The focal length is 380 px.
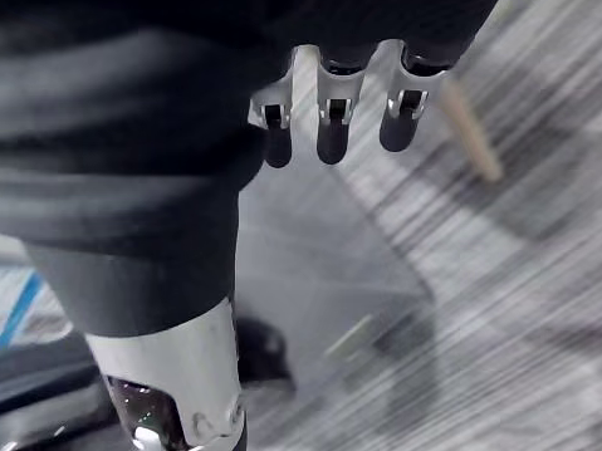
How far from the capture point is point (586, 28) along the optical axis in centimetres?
55.6

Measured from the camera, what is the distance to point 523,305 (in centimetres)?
55.4

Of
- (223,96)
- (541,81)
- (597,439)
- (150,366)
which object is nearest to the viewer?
(223,96)

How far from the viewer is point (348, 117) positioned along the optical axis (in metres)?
0.162

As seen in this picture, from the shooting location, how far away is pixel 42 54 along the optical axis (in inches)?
1.94

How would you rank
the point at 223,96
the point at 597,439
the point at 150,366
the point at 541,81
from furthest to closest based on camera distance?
the point at 541,81 > the point at 597,439 > the point at 150,366 > the point at 223,96

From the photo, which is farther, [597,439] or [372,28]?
[597,439]

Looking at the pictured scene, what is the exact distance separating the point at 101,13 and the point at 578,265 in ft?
2.057

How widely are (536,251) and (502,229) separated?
0.055 metres

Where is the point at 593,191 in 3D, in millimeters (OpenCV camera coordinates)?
(394, -45, 525)

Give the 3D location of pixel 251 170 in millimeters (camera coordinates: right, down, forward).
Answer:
(-9, -11, 73)

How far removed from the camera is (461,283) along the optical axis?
0.608 metres

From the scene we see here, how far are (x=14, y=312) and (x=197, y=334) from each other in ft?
0.495

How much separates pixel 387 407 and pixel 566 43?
0.632 metres

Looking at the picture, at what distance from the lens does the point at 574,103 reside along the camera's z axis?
0.552 metres

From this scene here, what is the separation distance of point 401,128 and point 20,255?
179mm

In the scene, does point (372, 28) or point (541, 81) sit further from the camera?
point (541, 81)

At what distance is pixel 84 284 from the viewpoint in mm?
71

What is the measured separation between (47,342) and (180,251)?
192 mm

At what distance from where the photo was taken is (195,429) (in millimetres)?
106

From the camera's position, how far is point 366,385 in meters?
0.684

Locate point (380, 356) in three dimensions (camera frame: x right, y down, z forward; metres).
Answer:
(0.142, 0.235, 0.675)
